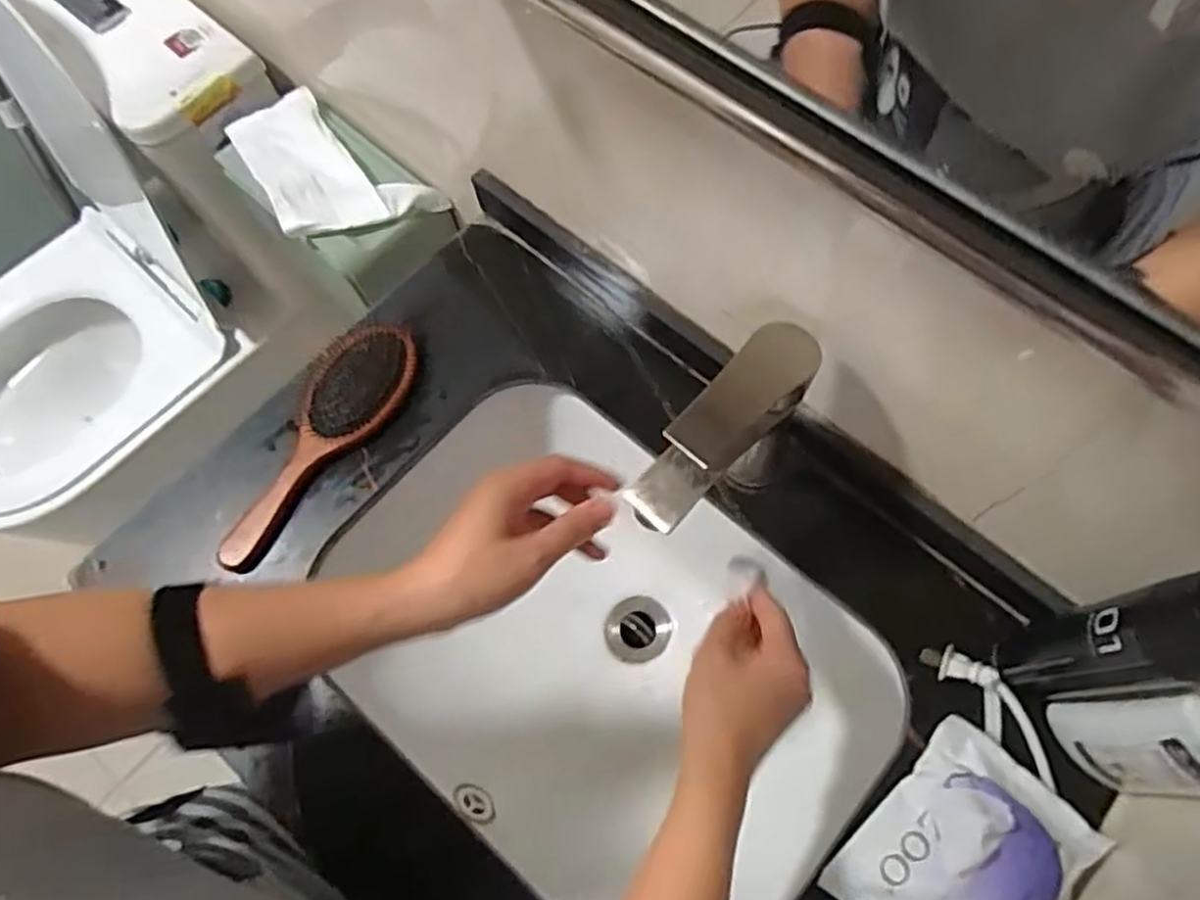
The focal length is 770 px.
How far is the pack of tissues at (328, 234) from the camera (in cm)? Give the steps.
Opposite edges: (251, 113), (419, 269)
True size: about 24.4 cm
Size in pixels = sqrt((419 - 251)^2 + (269 - 113)^2) = 229 px
Depth = focal length * true size / size in pixels = 770 * 24.4 / 229 = 82.0 cm
